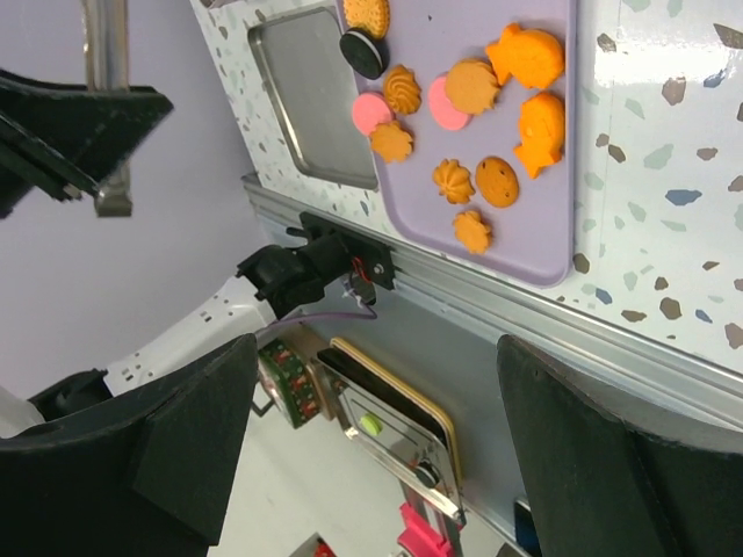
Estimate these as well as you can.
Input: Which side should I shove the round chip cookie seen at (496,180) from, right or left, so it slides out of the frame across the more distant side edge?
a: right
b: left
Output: a
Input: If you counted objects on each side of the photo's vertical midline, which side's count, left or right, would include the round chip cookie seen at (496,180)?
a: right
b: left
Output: a
